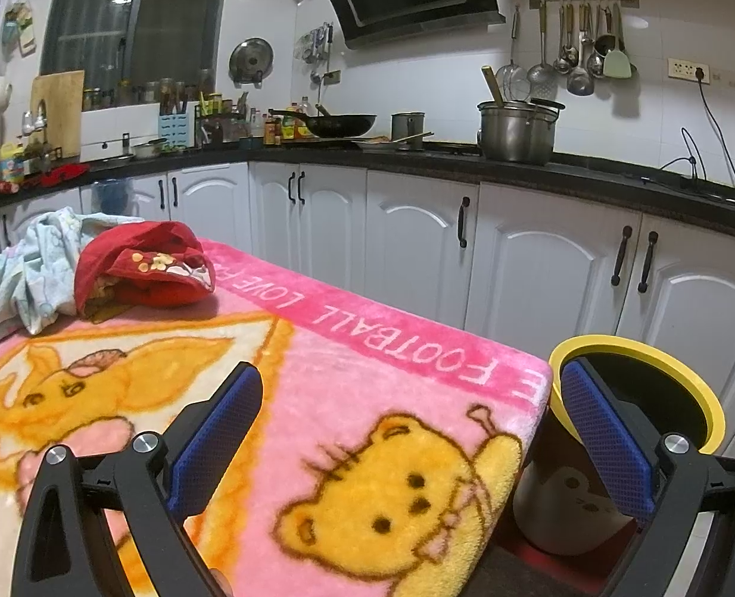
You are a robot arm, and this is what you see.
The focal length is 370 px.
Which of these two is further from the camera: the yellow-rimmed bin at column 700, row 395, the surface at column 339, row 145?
surface at column 339, row 145

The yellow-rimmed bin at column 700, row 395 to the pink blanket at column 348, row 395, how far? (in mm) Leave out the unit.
475

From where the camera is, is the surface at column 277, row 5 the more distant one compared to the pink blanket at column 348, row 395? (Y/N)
Y

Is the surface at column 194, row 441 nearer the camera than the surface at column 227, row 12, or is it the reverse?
surface at column 194, row 441

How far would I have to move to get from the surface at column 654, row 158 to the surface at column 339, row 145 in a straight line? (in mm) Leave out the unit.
1126

